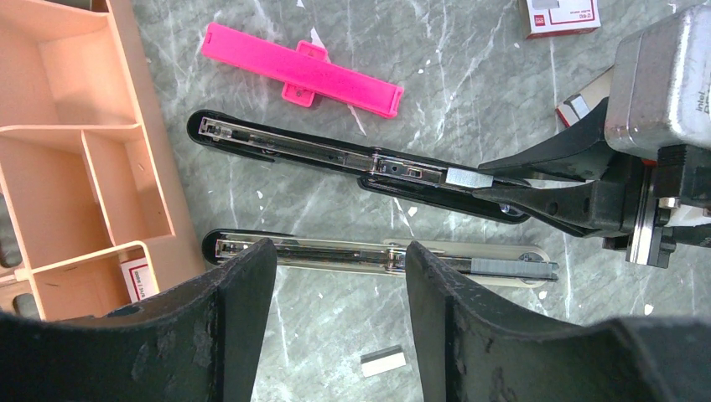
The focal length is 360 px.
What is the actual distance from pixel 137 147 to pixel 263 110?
0.10 meters

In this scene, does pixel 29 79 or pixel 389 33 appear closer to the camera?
pixel 29 79

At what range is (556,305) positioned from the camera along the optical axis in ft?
1.06

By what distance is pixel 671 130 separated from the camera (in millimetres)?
106

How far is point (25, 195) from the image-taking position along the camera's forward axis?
0.21 metres

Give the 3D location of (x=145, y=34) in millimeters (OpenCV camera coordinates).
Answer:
(-169, -136, 289)

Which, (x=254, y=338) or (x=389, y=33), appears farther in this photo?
(x=389, y=33)

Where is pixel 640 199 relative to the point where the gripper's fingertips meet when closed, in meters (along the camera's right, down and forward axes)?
(0.132, -0.019, 0.007)

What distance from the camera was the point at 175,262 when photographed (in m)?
0.24

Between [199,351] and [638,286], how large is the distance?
0.40 metres

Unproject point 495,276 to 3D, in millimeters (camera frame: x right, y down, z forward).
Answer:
(113, 59, 289)

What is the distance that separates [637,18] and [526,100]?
139 millimetres

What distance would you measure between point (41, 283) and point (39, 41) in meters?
0.17

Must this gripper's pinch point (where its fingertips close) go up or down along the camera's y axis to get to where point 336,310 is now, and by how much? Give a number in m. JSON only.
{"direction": "down", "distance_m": 0.072}

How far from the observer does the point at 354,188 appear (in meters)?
0.31

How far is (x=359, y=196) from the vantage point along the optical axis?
0.31 meters

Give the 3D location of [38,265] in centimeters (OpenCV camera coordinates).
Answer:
(-17.8, 3.5, 20.2)

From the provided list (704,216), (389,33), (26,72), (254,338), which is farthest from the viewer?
(389,33)

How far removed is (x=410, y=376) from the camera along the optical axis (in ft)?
1.01

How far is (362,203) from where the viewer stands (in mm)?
307

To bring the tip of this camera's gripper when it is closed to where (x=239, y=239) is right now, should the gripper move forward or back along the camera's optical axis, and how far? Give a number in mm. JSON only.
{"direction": "forward", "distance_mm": 121}

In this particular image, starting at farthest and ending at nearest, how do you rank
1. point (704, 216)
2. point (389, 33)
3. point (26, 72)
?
point (389, 33)
point (26, 72)
point (704, 216)

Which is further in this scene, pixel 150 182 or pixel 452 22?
pixel 452 22

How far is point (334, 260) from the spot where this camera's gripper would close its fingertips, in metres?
0.13

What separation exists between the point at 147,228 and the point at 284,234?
103 mm

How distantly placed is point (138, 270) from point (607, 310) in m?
0.40

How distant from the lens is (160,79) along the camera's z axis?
290 millimetres
